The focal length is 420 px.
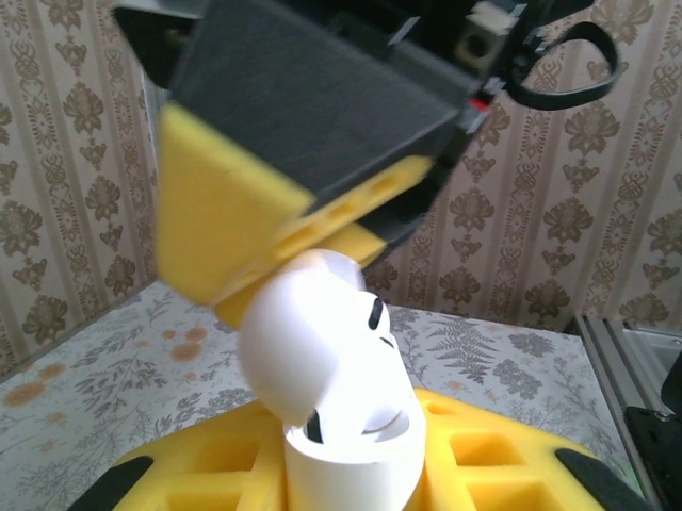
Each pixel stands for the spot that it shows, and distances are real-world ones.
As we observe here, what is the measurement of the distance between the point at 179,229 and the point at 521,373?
550 mm

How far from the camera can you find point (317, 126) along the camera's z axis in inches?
3.00

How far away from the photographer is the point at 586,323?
2.129 feet

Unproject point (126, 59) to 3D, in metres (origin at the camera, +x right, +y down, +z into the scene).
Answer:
(-0.346, -0.312, 0.650)

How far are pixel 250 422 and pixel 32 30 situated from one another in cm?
65.3

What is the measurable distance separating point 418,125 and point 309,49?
2.6cm

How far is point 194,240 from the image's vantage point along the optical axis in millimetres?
83

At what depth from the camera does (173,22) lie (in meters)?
0.140

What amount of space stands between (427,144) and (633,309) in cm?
71.4

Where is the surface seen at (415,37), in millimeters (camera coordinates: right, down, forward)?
(16, -50, 94)

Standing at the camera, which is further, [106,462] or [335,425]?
[106,462]

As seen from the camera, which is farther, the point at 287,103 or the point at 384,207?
the point at 384,207

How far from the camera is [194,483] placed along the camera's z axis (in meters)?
0.055

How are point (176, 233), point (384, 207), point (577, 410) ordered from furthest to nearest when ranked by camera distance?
point (577, 410) > point (384, 207) > point (176, 233)

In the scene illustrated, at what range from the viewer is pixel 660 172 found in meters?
0.562

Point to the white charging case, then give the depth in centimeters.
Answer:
(352,452), 5.3 centimeters

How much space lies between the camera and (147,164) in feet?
2.395

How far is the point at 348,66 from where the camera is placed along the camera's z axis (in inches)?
3.14
